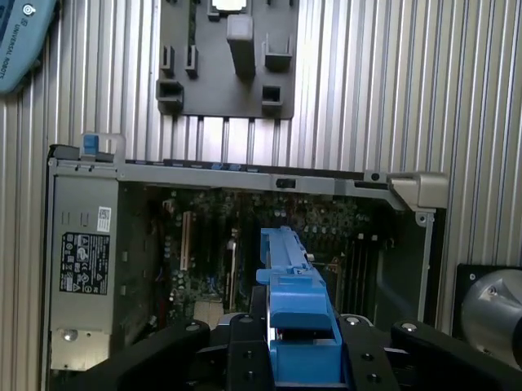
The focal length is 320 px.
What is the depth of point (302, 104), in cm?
49.5
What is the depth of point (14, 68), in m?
0.455
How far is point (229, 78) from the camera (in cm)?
48.5
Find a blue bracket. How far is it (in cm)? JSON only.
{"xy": [299, 300], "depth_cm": 11.1}
